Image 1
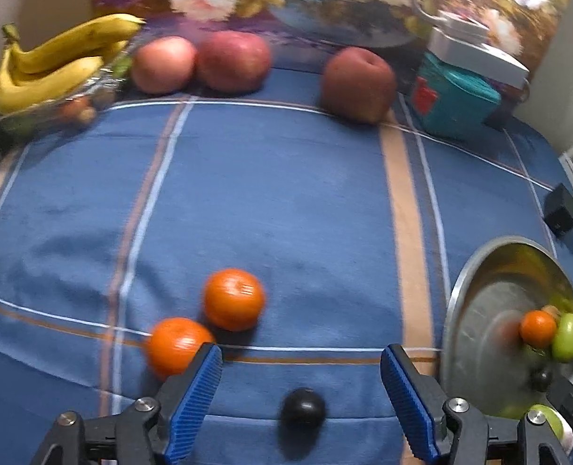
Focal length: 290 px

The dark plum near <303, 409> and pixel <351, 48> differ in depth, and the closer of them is the dark plum near <303, 409>.
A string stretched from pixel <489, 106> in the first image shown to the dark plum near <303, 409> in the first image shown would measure 34.4 cm.
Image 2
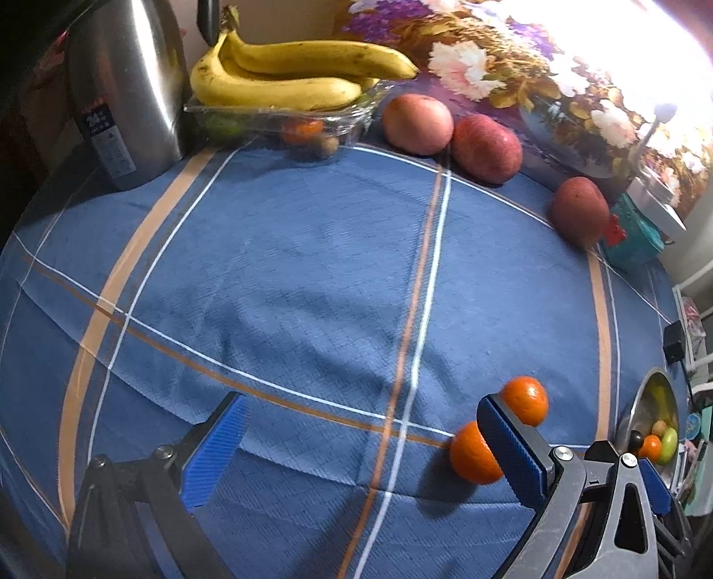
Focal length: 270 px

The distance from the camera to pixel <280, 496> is 12.5 cm.
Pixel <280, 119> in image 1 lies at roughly 26.6 cm from the camera.
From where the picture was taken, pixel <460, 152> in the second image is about 22.9 cm away.
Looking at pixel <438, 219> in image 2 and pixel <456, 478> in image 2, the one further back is pixel <438, 219> in image 2.
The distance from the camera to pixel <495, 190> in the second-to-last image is 27.0 cm.
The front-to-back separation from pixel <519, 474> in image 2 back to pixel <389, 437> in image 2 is 7.9 cm.
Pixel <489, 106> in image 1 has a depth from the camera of 24.4 cm.
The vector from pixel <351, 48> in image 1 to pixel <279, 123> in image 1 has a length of 10.9 cm.
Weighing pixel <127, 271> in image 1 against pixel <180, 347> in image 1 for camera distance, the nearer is pixel <180, 347> in image 1.
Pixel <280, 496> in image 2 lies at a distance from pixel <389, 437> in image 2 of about 7.3 cm.
